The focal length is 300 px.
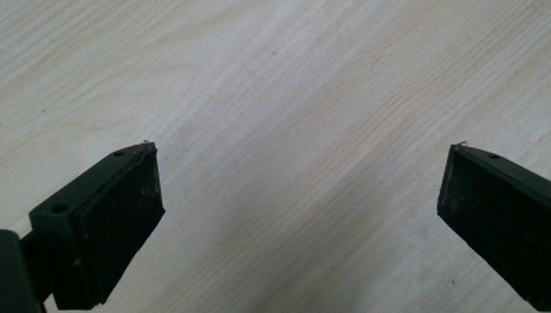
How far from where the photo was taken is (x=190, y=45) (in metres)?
0.147

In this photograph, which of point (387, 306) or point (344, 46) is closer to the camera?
point (387, 306)

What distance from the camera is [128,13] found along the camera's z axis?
6.00 inches

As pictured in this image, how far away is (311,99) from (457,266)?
3.68 inches

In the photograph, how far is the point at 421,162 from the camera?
13.1 centimetres

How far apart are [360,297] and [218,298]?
0.190ft

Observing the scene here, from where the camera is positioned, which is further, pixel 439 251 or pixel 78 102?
pixel 78 102

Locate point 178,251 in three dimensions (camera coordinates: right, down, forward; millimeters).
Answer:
(-41, 40, 129)

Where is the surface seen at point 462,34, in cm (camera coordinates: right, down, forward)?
(9.0, -5.8, 14.2)

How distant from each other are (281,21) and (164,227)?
0.363 ft

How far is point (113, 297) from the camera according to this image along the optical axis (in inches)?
4.99

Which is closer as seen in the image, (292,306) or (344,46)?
(292,306)

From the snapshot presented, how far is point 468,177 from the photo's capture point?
0.082 m

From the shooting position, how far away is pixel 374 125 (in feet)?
0.444

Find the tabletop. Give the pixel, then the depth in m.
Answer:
[297, 93], 0.140 m

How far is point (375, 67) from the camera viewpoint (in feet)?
0.461

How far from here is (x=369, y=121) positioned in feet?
0.445

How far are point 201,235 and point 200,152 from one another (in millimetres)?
37
